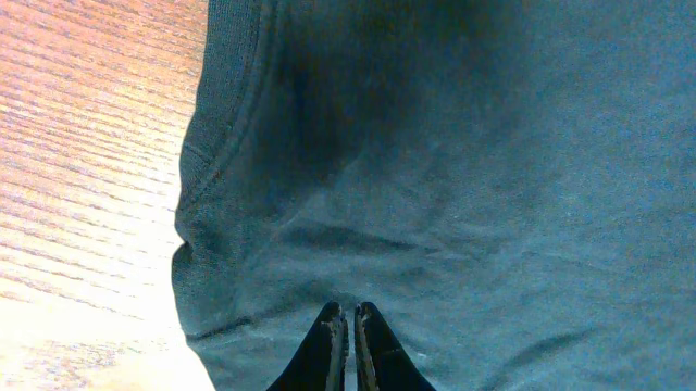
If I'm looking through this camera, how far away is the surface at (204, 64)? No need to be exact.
roughly 5 inches

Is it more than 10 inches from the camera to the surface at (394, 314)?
no

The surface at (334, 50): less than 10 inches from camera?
yes

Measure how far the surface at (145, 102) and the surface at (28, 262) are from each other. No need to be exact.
roughly 3 inches

